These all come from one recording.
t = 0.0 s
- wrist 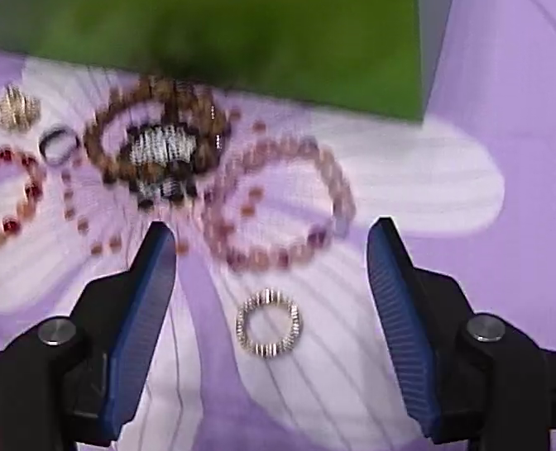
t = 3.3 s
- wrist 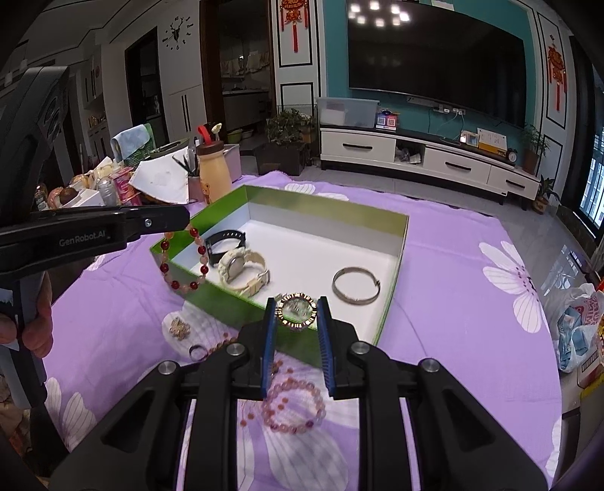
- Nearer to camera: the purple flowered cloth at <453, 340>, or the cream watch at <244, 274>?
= purple flowered cloth
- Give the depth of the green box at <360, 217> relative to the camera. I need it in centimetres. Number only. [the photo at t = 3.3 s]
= 32
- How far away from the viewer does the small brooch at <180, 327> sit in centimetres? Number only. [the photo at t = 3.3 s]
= 23
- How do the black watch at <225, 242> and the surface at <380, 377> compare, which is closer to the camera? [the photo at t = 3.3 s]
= surface at <380, 377>
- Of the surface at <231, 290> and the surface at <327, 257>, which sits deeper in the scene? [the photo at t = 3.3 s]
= surface at <327, 257>
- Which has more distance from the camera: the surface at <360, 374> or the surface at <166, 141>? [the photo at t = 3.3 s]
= surface at <166, 141>
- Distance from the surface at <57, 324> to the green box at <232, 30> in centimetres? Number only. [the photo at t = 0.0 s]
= 13
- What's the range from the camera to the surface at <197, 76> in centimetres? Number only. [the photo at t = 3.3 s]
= 196
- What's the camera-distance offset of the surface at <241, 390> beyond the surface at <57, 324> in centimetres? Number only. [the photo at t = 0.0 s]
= 8
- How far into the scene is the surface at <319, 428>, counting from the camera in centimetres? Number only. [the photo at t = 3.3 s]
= 15
